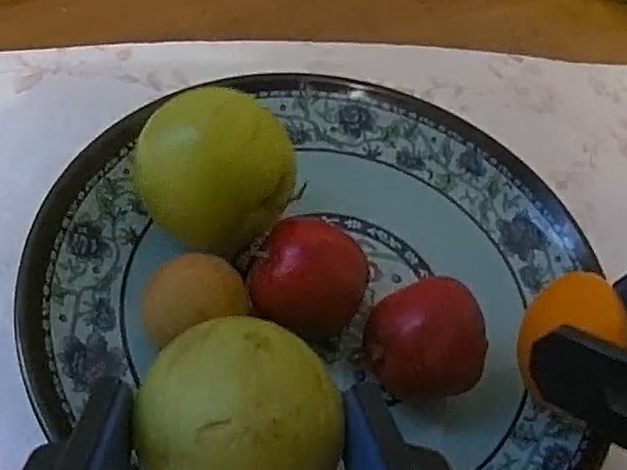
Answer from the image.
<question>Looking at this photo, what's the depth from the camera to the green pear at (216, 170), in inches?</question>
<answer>5.8 in or so.</answer>
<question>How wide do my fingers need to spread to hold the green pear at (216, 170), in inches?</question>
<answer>The green pear at (216, 170): about 1.7 in.</answer>
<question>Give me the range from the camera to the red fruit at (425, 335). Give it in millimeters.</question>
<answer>Around 137 mm.</answer>
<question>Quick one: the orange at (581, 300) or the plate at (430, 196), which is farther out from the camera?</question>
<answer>The plate, by depth.</answer>
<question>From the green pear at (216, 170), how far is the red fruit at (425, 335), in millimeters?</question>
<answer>Approximately 65 mm.</answer>
